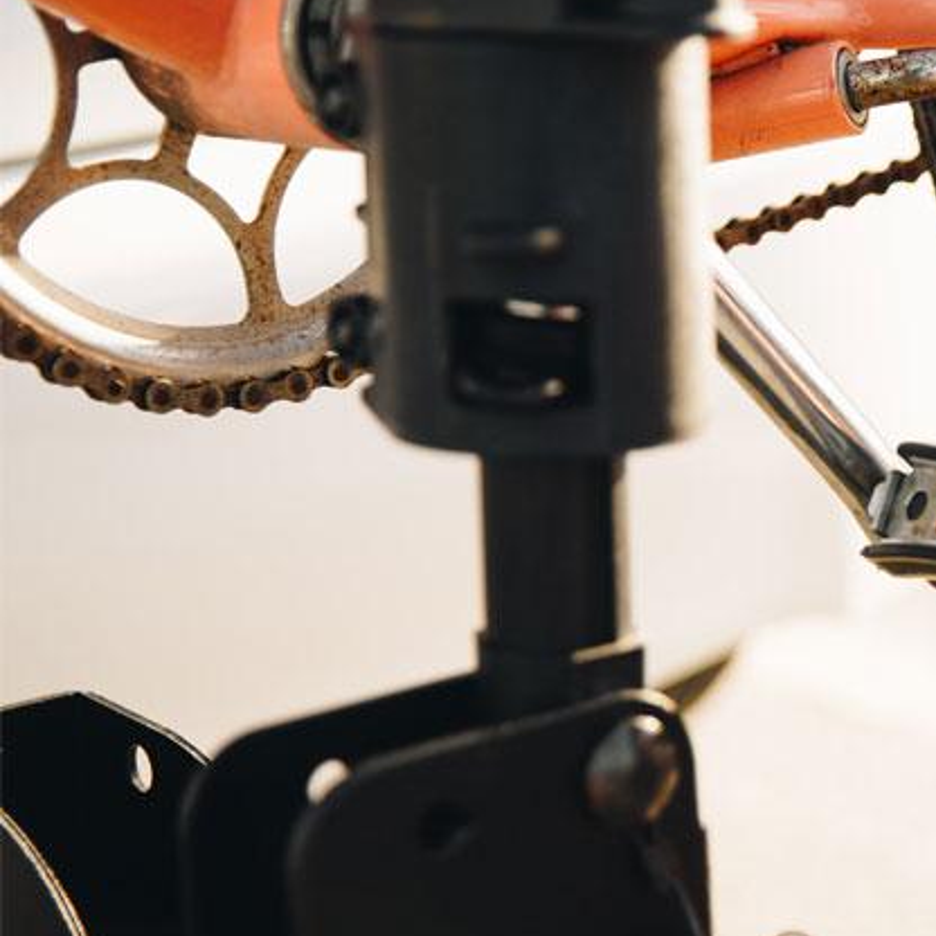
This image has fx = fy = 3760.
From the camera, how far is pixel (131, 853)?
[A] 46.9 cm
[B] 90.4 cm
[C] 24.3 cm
[B]
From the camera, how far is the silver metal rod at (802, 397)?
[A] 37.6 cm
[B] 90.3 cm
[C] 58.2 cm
[B]
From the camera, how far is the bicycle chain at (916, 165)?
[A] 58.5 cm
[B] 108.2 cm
[B]
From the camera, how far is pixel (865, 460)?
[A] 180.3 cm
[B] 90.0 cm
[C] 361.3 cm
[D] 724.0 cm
[B]
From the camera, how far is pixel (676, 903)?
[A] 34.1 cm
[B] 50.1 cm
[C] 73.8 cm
[C]
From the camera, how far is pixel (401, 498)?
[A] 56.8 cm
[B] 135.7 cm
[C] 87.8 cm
[B]
